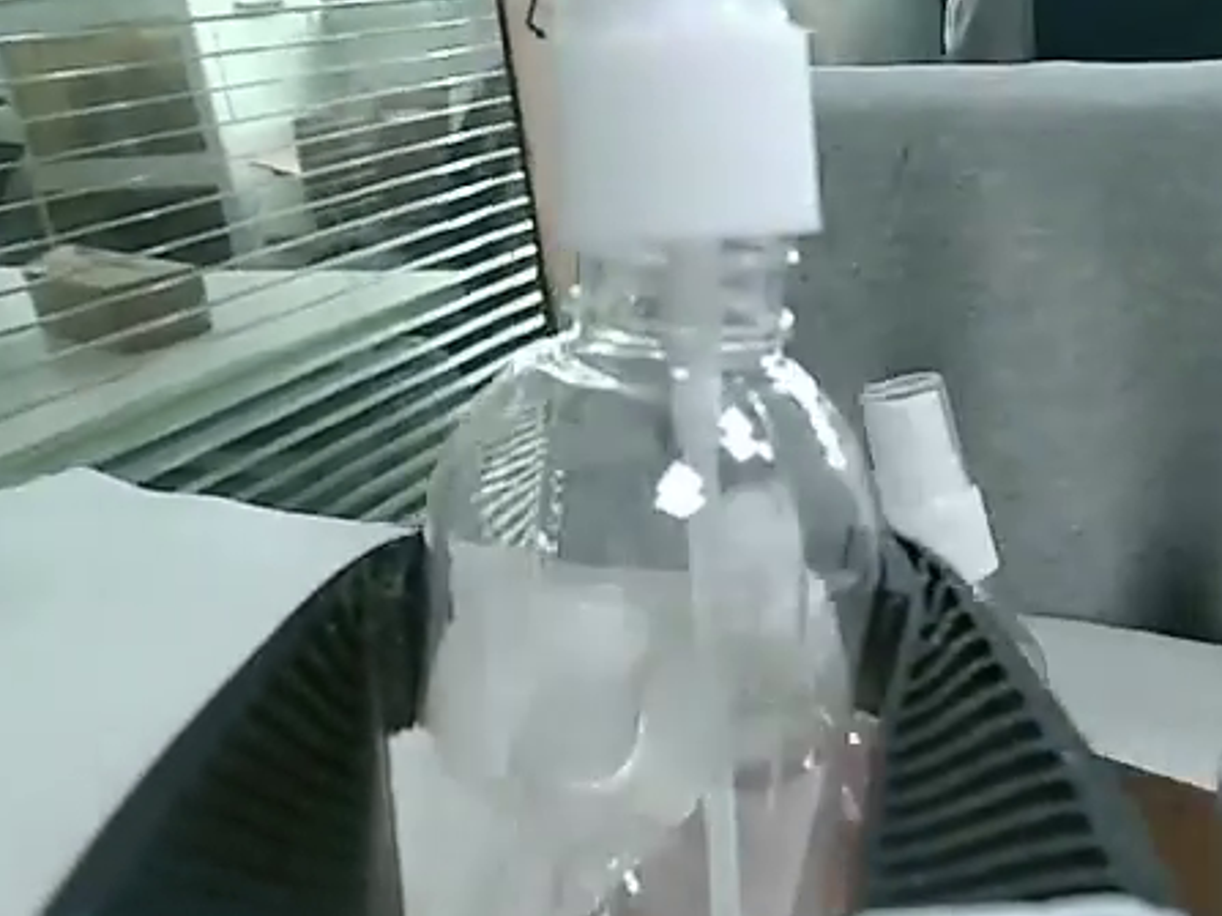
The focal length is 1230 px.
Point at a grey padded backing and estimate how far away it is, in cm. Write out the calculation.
Pixel: (1174, 277)
Edge pixels: (1167, 66), (1167, 630)
Apparent span = 630 − 66 = 564 px
Real span ≈ 18.0 cm
Distance from the camera = focal length × real span / apparent span = 1230 × 18.0 / 564 = 39.3 cm
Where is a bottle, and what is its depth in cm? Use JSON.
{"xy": [930, 501], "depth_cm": 25.5}
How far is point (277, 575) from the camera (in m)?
0.617
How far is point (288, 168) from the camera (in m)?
0.851
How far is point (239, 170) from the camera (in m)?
0.825
